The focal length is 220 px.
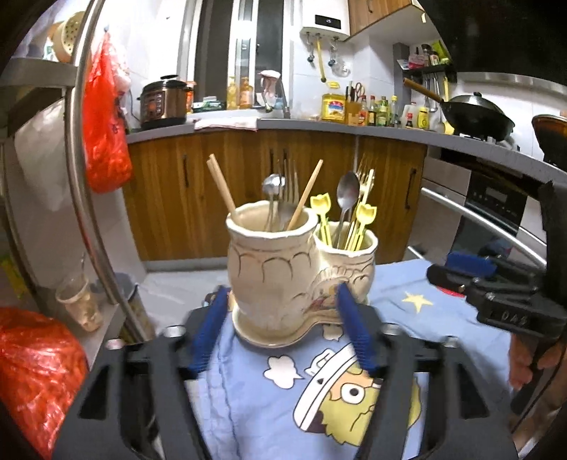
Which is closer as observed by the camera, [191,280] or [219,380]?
[219,380]

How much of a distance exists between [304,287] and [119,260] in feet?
3.34

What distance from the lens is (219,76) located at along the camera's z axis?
126.0cm

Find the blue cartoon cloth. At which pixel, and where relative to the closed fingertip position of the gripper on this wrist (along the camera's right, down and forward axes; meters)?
(354, 389), offset (0.075, 0.131, 0.049)

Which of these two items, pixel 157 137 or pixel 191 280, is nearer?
pixel 157 137

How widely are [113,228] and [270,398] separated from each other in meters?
1.00

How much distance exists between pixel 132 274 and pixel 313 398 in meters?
1.12

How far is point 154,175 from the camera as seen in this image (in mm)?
875

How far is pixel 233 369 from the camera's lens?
0.661ft

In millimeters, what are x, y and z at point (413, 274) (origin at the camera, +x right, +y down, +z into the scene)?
(245, 76, 357)

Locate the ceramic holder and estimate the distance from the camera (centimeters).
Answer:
[283,269], 18.0 centimeters

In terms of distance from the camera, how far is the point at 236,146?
2.977 feet

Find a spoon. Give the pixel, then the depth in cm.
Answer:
[347,197], 27.0 cm

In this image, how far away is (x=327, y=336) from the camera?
0.25 m

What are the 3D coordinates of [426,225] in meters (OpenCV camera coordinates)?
(0.473, -0.028, 0.612)

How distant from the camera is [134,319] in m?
0.36

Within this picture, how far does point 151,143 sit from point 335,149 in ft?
2.90

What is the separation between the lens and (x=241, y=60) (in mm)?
1240

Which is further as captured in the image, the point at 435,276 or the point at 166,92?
the point at 166,92

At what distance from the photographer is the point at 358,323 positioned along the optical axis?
0.08 metres
